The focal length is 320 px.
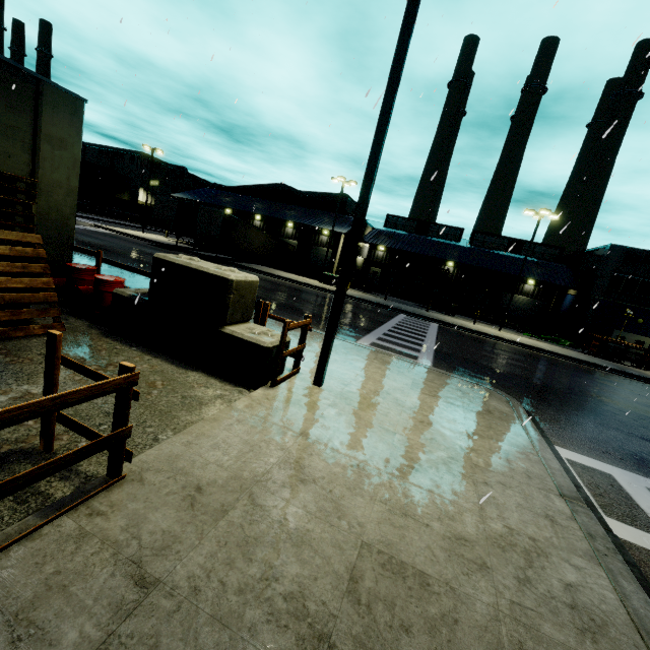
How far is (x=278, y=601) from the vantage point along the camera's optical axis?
2449 mm

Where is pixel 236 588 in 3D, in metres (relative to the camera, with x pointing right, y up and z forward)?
(-0.68, -2.00, 2.47)

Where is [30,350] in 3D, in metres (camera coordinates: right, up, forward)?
(-5.01, -0.44, 5.54)

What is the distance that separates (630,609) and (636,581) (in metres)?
0.56

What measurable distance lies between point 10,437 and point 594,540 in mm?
6914

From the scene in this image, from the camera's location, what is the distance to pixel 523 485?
4.84 m

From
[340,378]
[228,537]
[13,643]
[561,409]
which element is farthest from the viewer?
[561,409]

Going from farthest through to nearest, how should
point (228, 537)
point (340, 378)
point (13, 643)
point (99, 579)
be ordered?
point (340, 378)
point (228, 537)
point (99, 579)
point (13, 643)

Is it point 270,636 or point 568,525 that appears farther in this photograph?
point 568,525

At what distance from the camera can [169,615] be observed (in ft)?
7.20

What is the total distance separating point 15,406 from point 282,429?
10.3ft

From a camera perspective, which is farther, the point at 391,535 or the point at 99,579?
the point at 391,535

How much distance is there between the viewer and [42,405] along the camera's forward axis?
2.29 m

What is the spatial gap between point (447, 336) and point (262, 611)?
1873 centimetres

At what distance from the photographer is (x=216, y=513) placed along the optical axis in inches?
121

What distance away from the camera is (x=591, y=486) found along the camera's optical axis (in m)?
5.86

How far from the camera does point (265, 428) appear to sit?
15.4 ft

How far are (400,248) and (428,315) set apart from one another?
14.9 meters

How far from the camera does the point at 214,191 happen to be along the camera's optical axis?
45031 mm

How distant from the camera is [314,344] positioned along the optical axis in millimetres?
9625

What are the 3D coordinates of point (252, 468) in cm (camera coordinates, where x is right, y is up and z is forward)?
(-85, -168, 380)

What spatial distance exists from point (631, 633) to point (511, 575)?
3.24 feet

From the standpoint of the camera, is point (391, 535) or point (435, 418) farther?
point (435, 418)
